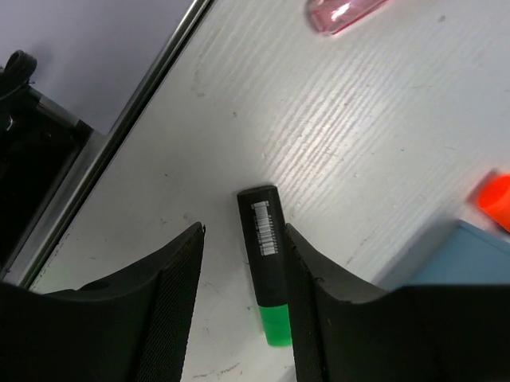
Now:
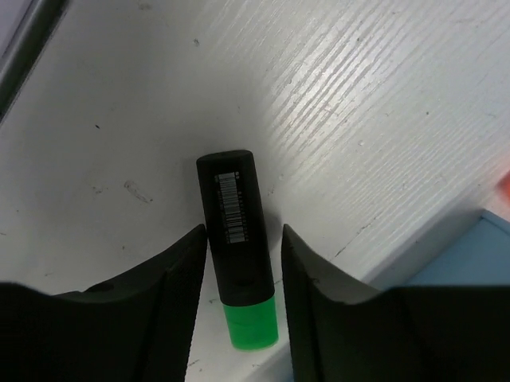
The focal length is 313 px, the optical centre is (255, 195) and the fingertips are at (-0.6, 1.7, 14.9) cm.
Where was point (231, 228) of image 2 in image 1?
[264, 243]
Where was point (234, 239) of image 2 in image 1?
[267, 251]
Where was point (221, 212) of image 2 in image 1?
[256, 232]
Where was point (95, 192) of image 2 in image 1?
[162, 223]
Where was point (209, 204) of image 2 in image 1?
[247, 226]
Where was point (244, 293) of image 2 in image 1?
[275, 295]
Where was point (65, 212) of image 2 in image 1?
[140, 238]
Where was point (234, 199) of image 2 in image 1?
[266, 221]
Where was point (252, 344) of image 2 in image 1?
[285, 340]
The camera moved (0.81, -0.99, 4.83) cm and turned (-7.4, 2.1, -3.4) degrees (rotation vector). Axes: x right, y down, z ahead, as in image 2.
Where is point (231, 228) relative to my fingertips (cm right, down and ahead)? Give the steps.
Same point in image 1: (264, 243)
Lens distortion: small
Corrected for the turn = (264, 243) rotated by (7.4, -2.1, 3.4) degrees = (251, 202)
Parallax in y = 202 - 228 = -26 px
Pixels from centre = 202 - 195 = 7 px
Depth = (focal length · move down - pixels from centre · move ahead) / parallax = (313 · (-0.99) - 7 · 4.83) / (-26) = (-309.87 - 33.81) / (-26) = -343.68 / (-26) = 13.2 cm
Right of the camera = (x - centre x) · depth / focal length = (231 - 255) · 13.2 / 313 = -1.0 cm
Down from the camera = (y - centre y) · depth / focal length = (228 - 195) · 13.2 / 313 = 1.4 cm
From the fingertips = (right, down, depth) - fingertips = (-1.0, 1.4, 13.2) - (-0.6, 1.7, 14.9) = (-0.4, -0.3, -1.7) cm
Would closing now pinch that exact spot? maybe
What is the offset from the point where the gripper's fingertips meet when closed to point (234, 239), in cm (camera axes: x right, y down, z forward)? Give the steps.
Same point in image 1: (267, 251)
Lens distortion: small
Corrected for the turn = (267, 251) rotated by (7.4, -2.1, 3.4) degrees = (253, 210)
Parallax in y = 210 - 239 = -29 px
Pixels from centre = 210 - 195 = 15 px
Depth = (focal length · move down - pixels from centre · move ahead) / parallax = (313 · (-0.99) - 15 · 4.83) / (-29) = (-309.87 - 72.45) / (-29) = -382.32 / (-29) = 13.2 cm
Right of the camera = (x - centre x) · depth / focal length = (234 - 255) · 13.2 / 313 = -0.9 cm
Down from the camera = (y - centre y) · depth / focal length = (239 - 195) · 13.2 / 313 = 1.9 cm
From the fingertips = (right, down, depth) - fingertips = (-0.9, 1.9, 13.2) - (-0.6, 1.7, 14.9) = (-0.3, 0.2, -1.7) cm
Would closing now pinch that exact spot? maybe
